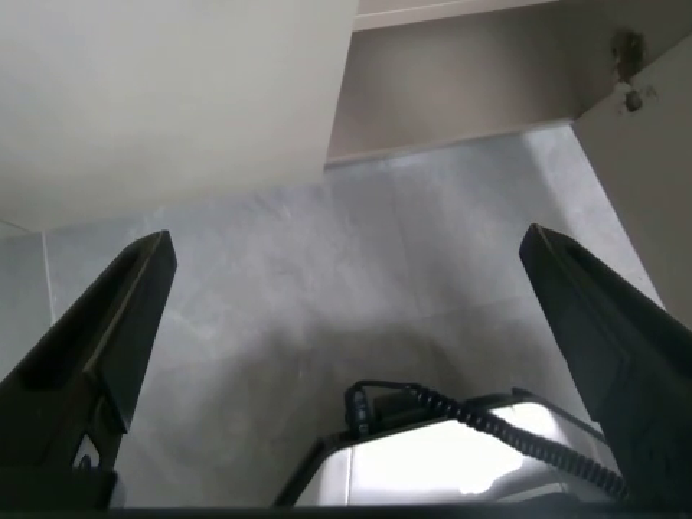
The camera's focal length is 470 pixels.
Need the closer of the spot at pixel column 410, row 281 and the spot at pixel column 684, row 56 to the camera. the spot at pixel column 684, row 56
hey which is further back, the spot at pixel column 682, row 118 or the spot at pixel column 271, row 208 the spot at pixel column 271, row 208
What is the depth value of the spot at pixel column 193, row 438? 25.9 inches
What depth would a depth sensor at the camera report for the spot at pixel column 274, row 68? 14.0 inches
